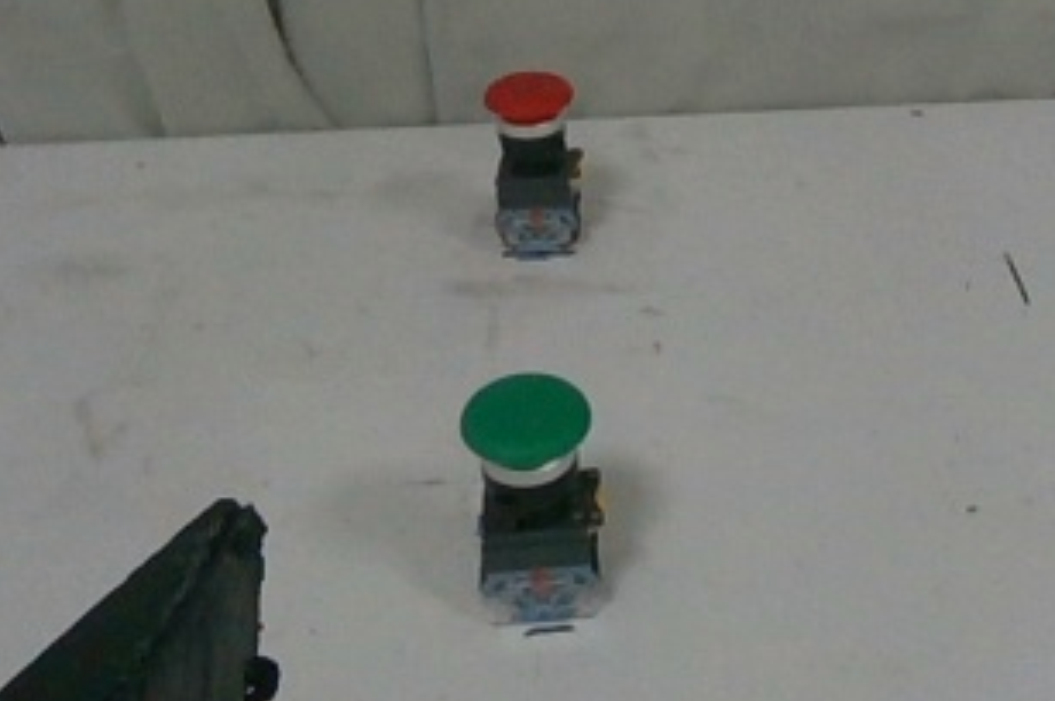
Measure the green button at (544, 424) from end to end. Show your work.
Actual size ≈ 3.6 cm
Edge pixels: (462, 424), (589, 424)
Size in pixels = 589 - 462 = 127 px
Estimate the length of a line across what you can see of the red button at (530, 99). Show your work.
Actual size ≈ 3.6 cm
Edge pixels: (486, 99), (572, 99)
Size in pixels = 572 - 486 = 86 px
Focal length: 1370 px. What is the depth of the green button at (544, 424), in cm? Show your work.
Depth = focal length × actual size / size in pixels = 1370 × 3.6 / 127 = 38.8 cm
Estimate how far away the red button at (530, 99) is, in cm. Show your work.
Depth = focal length × actual size / size in pixels = 1370 × 3.6 / 86 = 57.3 cm
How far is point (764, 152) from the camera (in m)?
0.683
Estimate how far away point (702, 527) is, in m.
0.463
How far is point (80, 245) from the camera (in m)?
0.627
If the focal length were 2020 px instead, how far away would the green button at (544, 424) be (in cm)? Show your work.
Depth = focal length × actual size / size in pixels = 2020 × 3.6 / 127 = 57.3 cm
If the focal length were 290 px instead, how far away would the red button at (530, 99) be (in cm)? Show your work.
Depth = focal length × actual size / size in pixels = 290 × 3.6 / 86 = 12.1 cm
